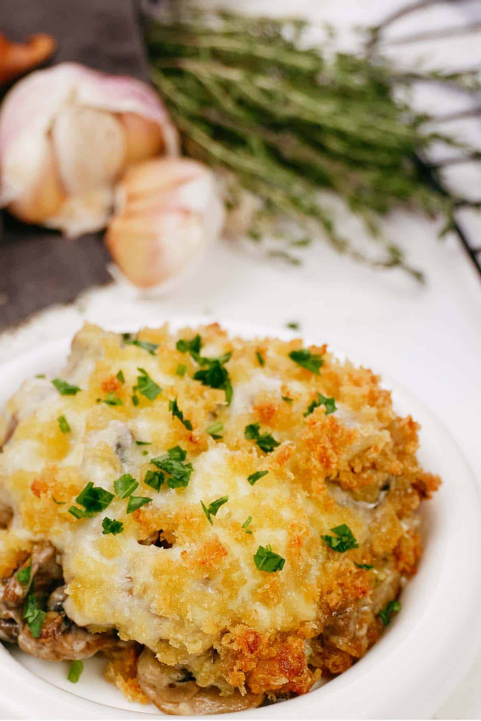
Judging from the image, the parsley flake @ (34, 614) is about 11 millimeters long.
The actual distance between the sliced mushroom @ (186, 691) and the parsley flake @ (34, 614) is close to 38 millimeters.
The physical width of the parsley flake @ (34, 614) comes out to 5 millimeters.
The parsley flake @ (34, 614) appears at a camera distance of 245 millimeters.
